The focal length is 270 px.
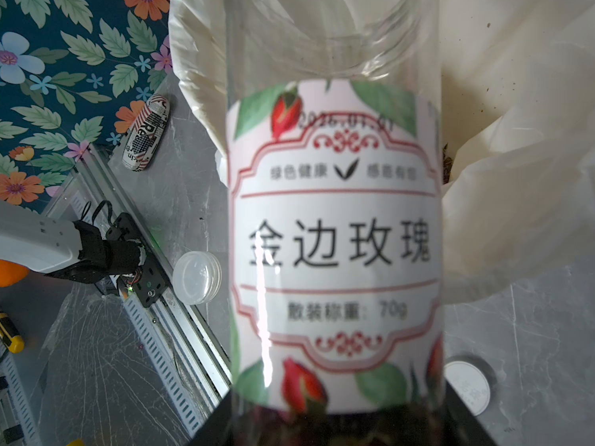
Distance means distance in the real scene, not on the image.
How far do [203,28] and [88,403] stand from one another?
0.731 metres

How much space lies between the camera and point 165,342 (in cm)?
55.0

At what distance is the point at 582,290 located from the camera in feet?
0.929

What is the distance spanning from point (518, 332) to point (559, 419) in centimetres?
9.8

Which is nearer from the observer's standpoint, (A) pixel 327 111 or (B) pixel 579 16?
(A) pixel 327 111

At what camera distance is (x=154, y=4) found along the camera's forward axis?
0.597 m

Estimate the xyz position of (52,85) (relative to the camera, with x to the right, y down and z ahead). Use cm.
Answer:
(-48.4, -25.8, 60.3)

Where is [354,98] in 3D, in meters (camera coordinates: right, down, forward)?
(0.012, -0.025, 0.055)

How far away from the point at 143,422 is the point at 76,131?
1.983 feet

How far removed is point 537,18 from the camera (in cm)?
16.7

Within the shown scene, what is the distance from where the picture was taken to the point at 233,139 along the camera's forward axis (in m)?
0.068

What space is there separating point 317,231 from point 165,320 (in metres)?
0.585

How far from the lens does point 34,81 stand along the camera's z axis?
0.585 meters

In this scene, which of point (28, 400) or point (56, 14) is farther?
point (28, 400)

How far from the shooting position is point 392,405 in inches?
2.02

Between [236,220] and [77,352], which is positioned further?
[77,352]

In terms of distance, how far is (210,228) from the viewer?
53.5 cm
